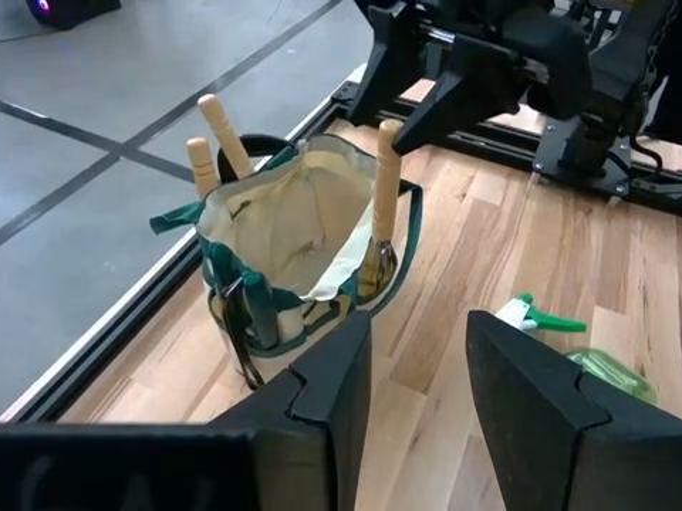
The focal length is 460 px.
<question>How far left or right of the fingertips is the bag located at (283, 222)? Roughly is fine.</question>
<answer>0.11 meters left</answer>
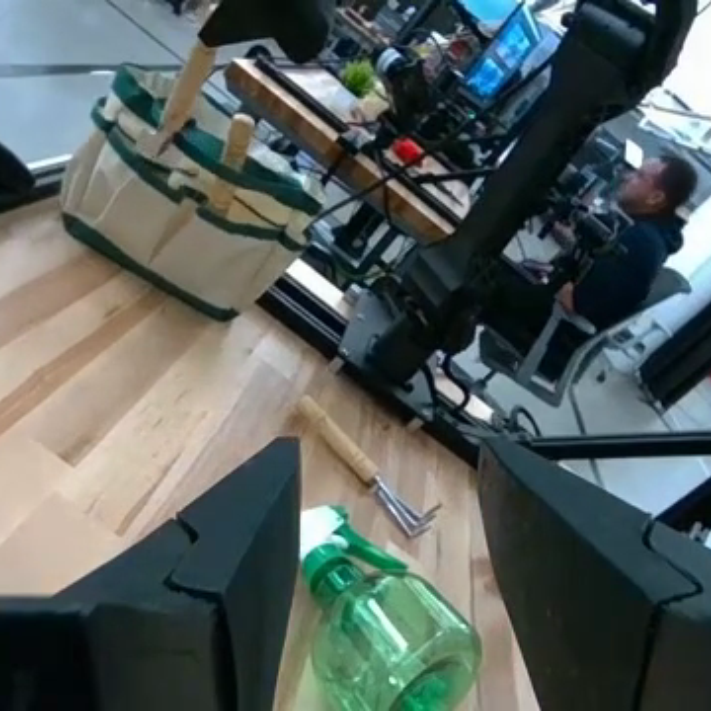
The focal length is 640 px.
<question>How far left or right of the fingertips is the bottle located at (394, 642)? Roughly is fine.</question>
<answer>0.02 meters right</answer>
